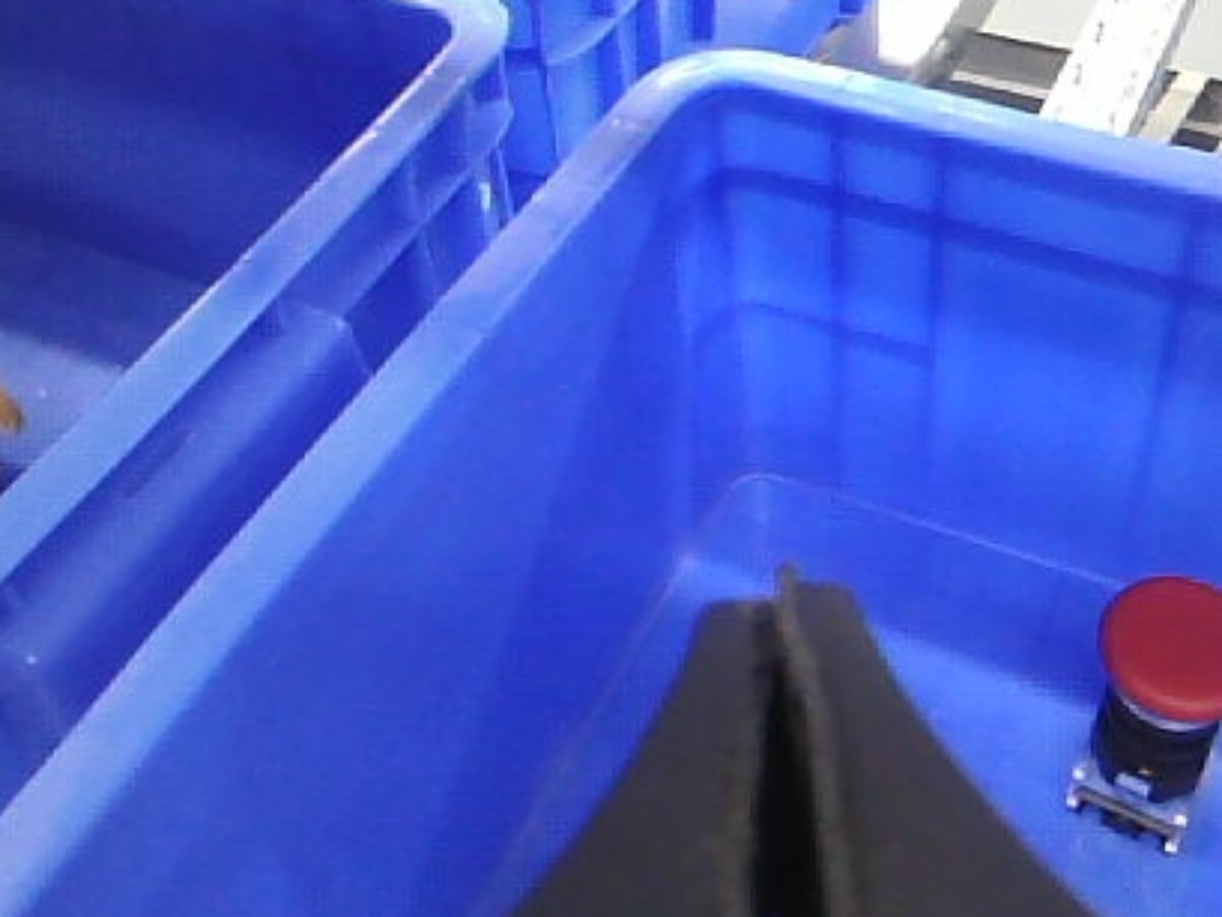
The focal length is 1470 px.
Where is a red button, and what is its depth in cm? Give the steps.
Position in the image: (1181, 643)
Opposite edges: (1150, 713), (1212, 590)
Span in pixels = √((1212 − 1150)² + (713 − 590)²) = 138 px
Real span ≈ 3.5 cm
Distance from the camera = focal length × real span ÷ span in pixels = 1470 × 3.5 ÷ 138 = 37.3 cm
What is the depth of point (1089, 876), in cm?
39.2
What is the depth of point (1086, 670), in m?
0.435
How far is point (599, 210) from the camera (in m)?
0.356
